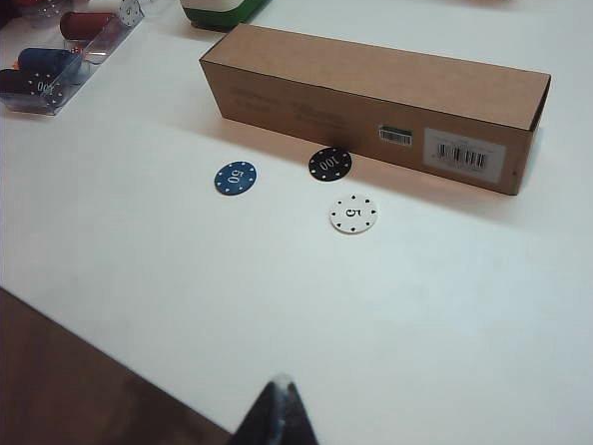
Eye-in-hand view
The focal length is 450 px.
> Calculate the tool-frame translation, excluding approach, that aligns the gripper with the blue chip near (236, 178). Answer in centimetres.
left by 7.6 centimetres, down by 11.1 centimetres
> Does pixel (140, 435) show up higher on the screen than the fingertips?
no
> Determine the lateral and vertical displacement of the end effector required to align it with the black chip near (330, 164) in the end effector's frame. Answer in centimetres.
right by 0.9 centimetres, down by 9.6 centimetres
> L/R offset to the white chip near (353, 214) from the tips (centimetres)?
right by 2.9 centimetres
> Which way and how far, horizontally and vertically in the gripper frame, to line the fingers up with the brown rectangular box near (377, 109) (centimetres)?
right by 4.6 centimetres, down by 3.8 centimetres
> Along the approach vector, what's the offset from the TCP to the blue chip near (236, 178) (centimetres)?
30.0 centimetres
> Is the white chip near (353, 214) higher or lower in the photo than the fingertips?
higher
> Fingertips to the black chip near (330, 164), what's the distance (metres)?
0.317 metres
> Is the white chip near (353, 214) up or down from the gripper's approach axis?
down
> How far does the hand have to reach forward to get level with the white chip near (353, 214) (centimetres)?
24.7 centimetres
